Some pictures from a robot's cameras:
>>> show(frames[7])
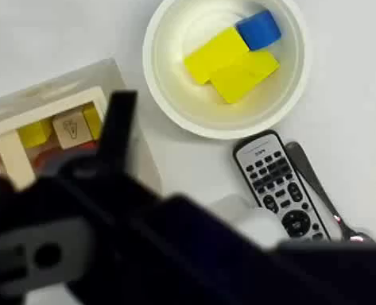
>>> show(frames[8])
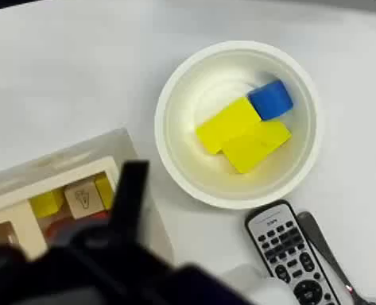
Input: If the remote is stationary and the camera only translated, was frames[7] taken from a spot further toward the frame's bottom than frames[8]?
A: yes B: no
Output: A: yes
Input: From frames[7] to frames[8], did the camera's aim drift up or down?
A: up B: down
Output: A: up
